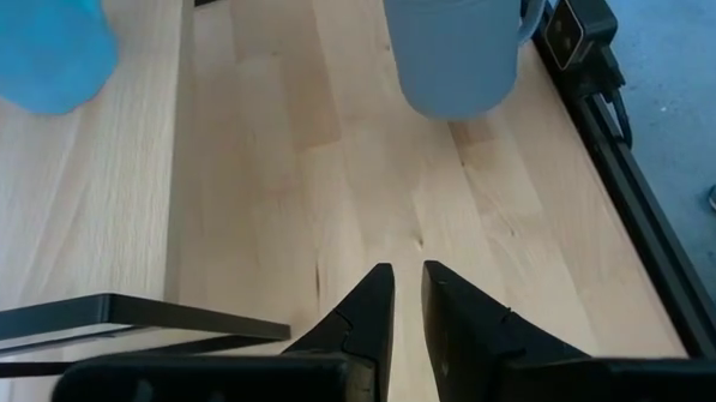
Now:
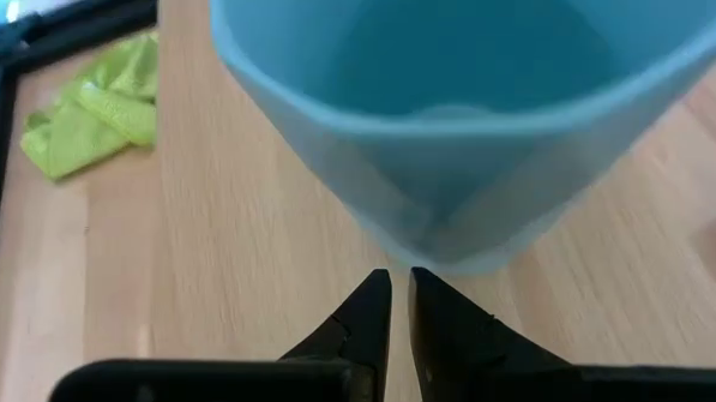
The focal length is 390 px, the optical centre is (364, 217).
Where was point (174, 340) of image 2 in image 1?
out of view
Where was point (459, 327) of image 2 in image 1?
on the gripper
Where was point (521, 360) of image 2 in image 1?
on the gripper
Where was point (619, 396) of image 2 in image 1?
on the gripper
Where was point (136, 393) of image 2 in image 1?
on the gripper
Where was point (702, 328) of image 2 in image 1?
[361, 194]
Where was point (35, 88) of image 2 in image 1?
out of view
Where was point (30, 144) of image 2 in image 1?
out of view
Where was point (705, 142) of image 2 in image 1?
hidden
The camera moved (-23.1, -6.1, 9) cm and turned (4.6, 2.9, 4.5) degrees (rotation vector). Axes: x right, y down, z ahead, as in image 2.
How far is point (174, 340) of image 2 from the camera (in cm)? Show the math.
In image 1: out of view, so can't triangulate
Depth ≈ 14.7 cm
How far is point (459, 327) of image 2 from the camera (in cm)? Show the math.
In image 1: it moves with the camera, so can't triangulate
Depth ≈ 7.0 cm
